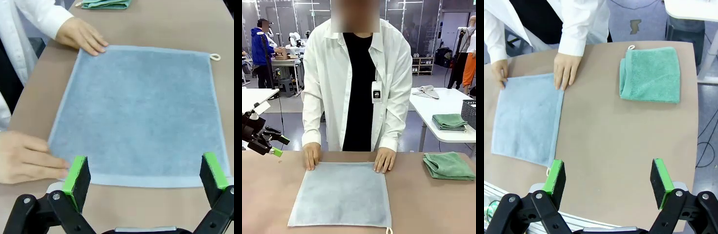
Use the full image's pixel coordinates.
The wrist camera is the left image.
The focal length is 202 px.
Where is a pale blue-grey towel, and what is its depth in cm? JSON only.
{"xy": [140, 111], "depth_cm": 40.5}
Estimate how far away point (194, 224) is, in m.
0.284
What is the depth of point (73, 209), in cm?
8.2
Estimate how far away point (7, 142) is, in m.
0.264
